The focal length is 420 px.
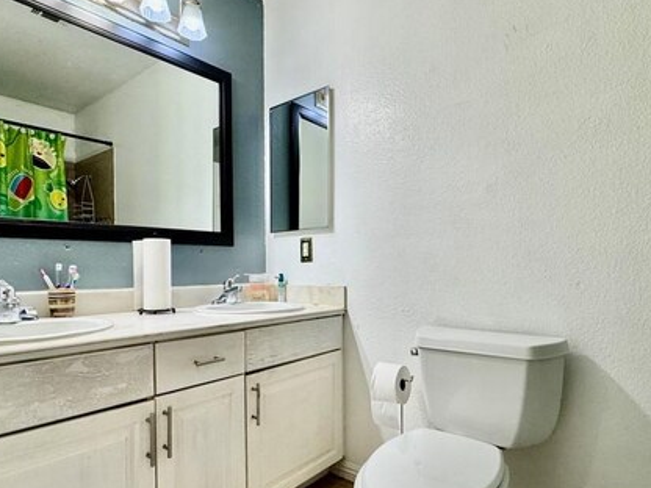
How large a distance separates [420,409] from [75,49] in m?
1.83

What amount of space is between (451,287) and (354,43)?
111cm

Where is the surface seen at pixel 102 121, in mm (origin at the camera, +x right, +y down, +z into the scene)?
(-839, -453, 1646)

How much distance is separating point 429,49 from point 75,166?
136cm

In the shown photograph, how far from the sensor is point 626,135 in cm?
122

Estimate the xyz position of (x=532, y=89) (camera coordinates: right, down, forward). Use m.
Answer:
(0.66, -0.48, 1.39)

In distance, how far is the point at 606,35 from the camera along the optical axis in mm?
1276

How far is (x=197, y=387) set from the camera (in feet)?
4.14

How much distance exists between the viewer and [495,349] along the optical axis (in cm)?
121

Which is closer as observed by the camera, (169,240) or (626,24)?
(626,24)

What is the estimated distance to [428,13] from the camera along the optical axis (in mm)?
1654

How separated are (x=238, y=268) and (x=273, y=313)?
58 cm

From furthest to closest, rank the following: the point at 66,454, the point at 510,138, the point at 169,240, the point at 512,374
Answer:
the point at 169,240 > the point at 510,138 > the point at 512,374 > the point at 66,454

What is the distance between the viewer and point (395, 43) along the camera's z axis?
5.70 ft

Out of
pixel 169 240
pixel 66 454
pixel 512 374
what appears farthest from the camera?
pixel 169 240

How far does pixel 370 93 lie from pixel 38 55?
1.20 m

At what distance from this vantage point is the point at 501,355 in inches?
47.4

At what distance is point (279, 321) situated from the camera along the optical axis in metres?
1.53

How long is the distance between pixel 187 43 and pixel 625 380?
2085 mm

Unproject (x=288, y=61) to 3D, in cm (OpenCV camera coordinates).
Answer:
(-18, -87, 214)

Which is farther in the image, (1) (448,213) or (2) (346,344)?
(2) (346,344)

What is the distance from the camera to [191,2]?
189 cm
